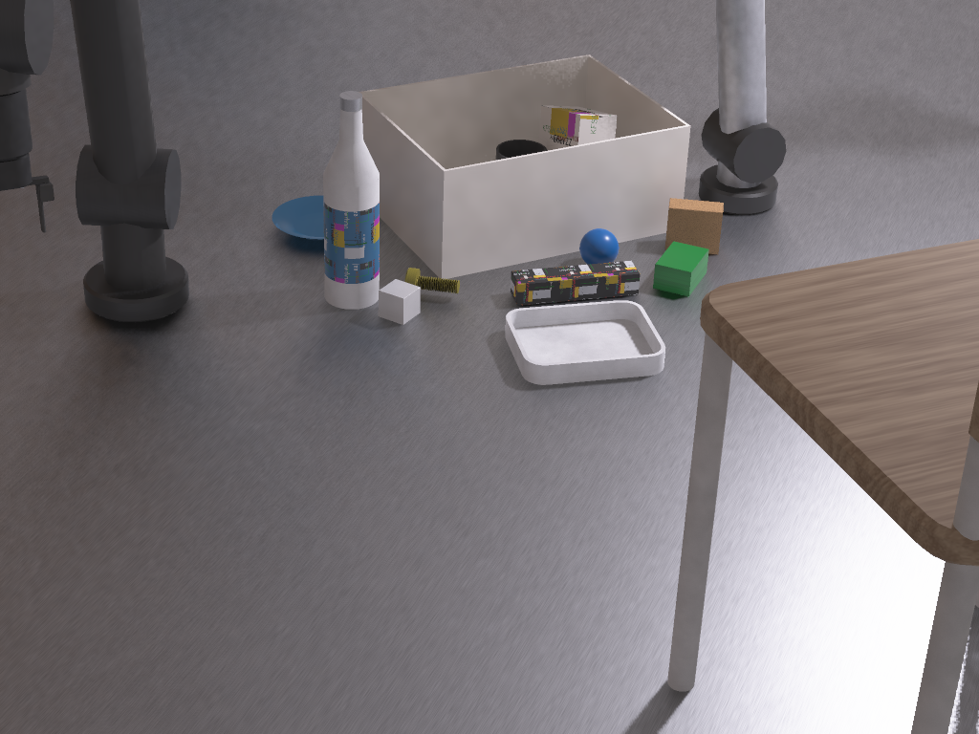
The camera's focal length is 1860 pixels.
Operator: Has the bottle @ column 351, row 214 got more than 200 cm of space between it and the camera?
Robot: yes
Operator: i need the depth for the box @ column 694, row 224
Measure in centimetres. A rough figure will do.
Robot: 272
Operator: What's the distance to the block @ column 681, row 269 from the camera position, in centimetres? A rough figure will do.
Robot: 262
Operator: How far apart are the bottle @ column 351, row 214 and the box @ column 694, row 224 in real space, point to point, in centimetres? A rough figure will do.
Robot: 54
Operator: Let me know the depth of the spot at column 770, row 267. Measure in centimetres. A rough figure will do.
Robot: 272
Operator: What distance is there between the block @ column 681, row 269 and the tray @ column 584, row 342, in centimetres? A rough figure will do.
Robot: 21
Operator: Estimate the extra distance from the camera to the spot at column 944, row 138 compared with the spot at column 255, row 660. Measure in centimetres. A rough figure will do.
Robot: 121
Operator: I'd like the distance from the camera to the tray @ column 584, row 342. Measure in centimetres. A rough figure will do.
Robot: 251
